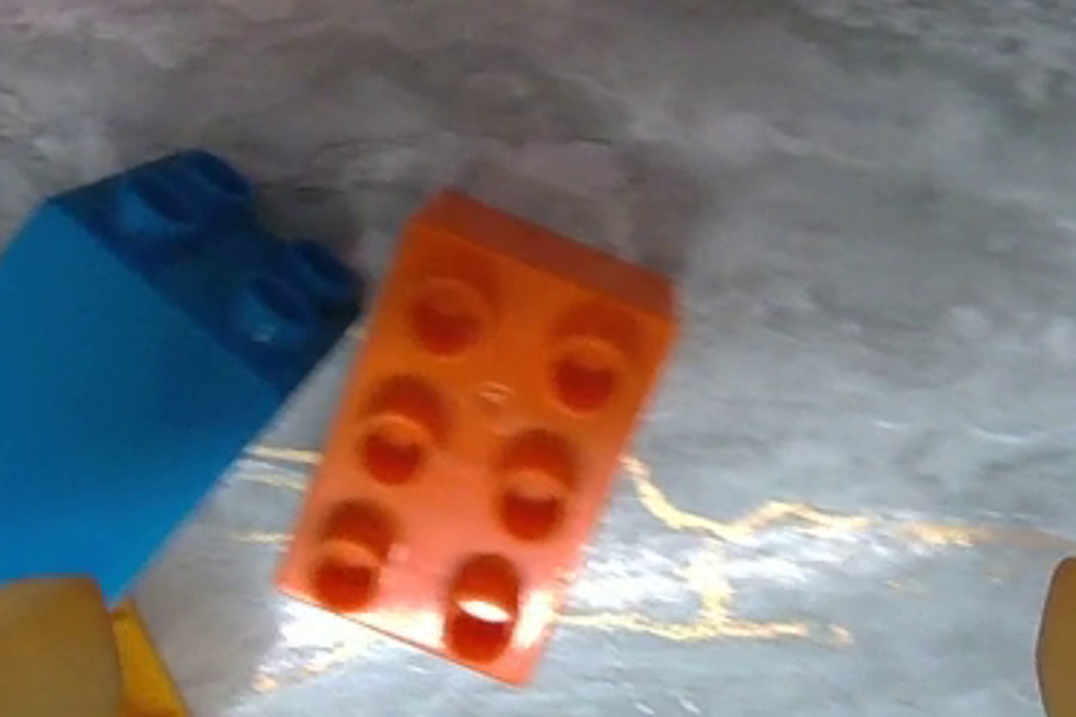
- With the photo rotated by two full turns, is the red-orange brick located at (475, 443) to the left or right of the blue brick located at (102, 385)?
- Right.
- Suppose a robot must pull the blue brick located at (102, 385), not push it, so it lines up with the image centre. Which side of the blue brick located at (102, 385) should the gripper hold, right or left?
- Right.
